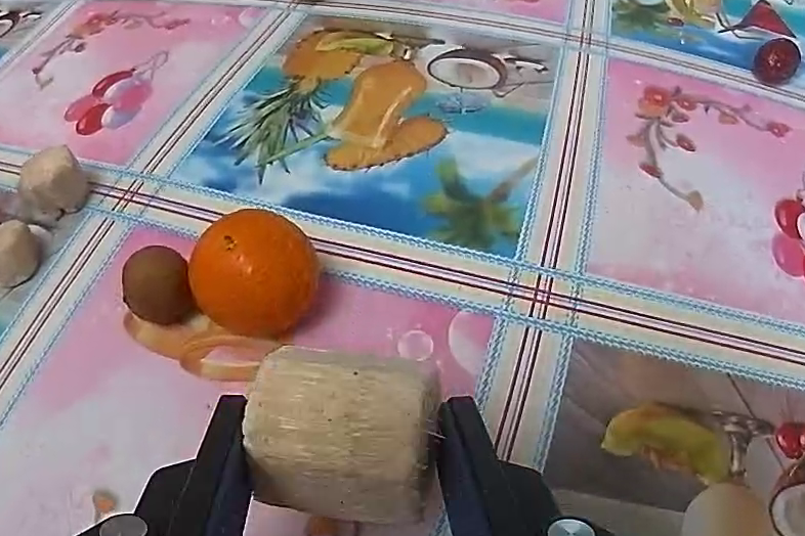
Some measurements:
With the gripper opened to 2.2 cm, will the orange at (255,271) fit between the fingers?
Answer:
nope
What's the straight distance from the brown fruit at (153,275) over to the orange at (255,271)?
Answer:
Taking depth into account, the brown fruit at (153,275) and the orange at (255,271) are 3.2 cm apart.
